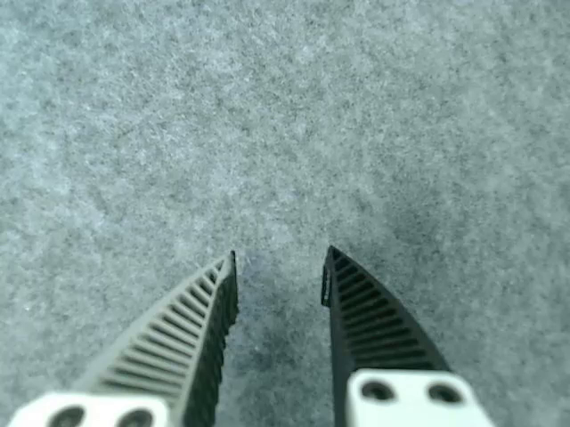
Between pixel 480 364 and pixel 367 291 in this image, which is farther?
pixel 480 364

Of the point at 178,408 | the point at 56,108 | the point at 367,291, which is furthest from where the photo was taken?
the point at 56,108

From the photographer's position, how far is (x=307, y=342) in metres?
0.14

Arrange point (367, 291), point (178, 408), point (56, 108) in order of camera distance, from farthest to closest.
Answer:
point (56, 108) → point (367, 291) → point (178, 408)

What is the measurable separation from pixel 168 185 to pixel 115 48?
0.05 metres

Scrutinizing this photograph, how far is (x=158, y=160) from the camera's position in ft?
0.43

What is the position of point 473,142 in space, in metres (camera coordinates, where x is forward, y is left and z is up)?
(0.149, -0.070, 0.027)

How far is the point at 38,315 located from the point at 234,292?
0.06 meters

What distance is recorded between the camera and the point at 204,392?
0.09 m

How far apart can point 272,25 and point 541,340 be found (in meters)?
0.15

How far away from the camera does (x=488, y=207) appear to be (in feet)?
0.49

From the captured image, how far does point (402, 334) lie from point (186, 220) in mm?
76

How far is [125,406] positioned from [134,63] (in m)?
0.11

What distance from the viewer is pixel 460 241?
0.478 feet

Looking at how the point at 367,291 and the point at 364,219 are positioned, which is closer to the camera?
the point at 367,291

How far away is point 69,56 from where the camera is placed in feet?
0.43

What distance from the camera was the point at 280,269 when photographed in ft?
0.45

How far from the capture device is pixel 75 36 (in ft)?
0.43

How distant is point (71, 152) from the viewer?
0.424 ft

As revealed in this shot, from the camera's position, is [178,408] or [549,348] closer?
[178,408]

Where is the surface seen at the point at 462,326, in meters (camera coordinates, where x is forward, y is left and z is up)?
(0.144, -0.064, -0.039)

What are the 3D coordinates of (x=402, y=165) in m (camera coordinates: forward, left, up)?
(0.145, -0.043, 0.018)

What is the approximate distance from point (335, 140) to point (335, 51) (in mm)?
32
